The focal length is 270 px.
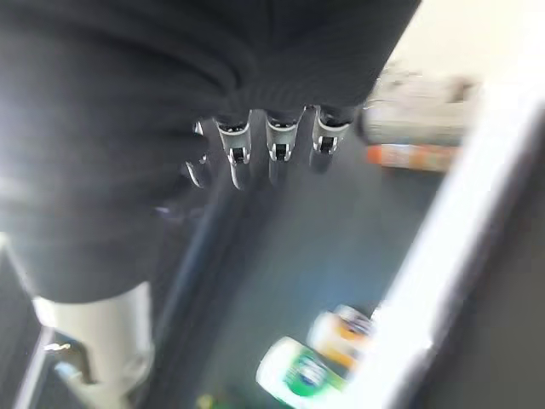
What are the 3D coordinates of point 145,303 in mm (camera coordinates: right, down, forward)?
(-31, 23, 73)

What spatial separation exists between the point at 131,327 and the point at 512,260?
33.1 cm

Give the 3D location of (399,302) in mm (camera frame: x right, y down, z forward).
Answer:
(105, 63, 202)

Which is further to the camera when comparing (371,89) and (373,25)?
(371,89)

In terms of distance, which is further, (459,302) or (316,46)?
(459,302)

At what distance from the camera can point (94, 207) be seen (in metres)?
0.056

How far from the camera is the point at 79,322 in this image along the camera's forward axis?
0.063m

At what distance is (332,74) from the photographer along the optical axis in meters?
0.066

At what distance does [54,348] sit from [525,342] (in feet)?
1.141

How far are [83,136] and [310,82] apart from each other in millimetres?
52

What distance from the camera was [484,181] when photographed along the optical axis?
189 mm

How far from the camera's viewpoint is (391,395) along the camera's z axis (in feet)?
0.629

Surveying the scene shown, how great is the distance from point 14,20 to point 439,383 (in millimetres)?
354

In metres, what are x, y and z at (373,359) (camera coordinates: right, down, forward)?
(0.087, 0.107, 0.204)

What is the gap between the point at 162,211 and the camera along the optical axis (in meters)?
0.068

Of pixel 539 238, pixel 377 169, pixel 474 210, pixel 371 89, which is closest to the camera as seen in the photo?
pixel 371 89

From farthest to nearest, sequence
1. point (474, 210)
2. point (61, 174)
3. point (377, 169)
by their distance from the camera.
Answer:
1. point (377, 169)
2. point (474, 210)
3. point (61, 174)

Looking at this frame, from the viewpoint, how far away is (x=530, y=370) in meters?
0.231

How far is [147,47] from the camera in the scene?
4.3 centimetres

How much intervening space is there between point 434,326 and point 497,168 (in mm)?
124

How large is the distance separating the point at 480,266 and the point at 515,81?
166mm

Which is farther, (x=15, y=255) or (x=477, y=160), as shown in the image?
(x=477, y=160)

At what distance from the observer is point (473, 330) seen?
0.255 metres
